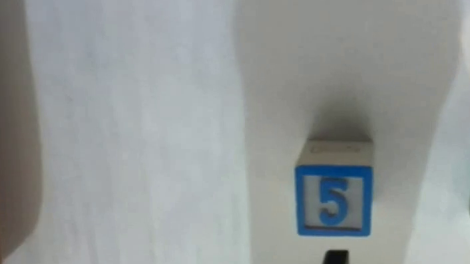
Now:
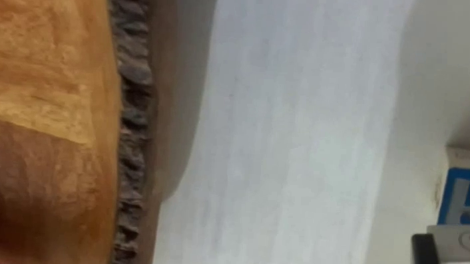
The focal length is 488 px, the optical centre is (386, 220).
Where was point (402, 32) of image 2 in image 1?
[233, 25]
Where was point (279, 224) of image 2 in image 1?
[155, 239]
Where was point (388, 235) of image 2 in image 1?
[269, 234]
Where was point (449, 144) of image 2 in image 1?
[311, 137]
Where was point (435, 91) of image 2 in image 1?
[282, 83]
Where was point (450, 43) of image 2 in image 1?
[286, 31]
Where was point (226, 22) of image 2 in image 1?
[42, 37]
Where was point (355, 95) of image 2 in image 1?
[199, 98]
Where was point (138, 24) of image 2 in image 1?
out of view
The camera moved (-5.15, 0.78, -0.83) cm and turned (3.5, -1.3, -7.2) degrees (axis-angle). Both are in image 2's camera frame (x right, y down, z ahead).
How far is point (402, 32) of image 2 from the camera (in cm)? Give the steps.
Match in image 1: (233, 25)
Lens distortion: small
Corrected for the turn = (233, 25) rotated by (-3.5, 1.3, 7.2) degrees = (271, 44)
Disparity in x = 271 - 402 = -131 px
Pixels from centre = 271 - 386 = -115 px
Depth = (focal length * move right - pixels from centre * move ahead) / disparity = (488 * (-5.15) - (-115) * (-0.83)) / (-131) = (-2513.2 - 95.45) / (-131) = -2608.65 / (-131) = 19.9 cm
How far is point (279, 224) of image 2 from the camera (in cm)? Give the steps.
Match in image 1: (155, 239)
Lens distortion: small
Corrected for the turn = (155, 239) rotated by (-3.5, 1.3, 7.2) degrees = (165, 240)
Disparity in x = 165 - 279 = -114 px
Pixels from centre = 165 - 386 = -221 px
Depth = (focal length * move right - pixels from centre * move ahead) / disparity = (488 * (-5.15) - (-221) * (-0.83)) / (-114) = (-2513.2 - 183.43) / (-114) = -2696.63 / (-114) = 23.7 cm
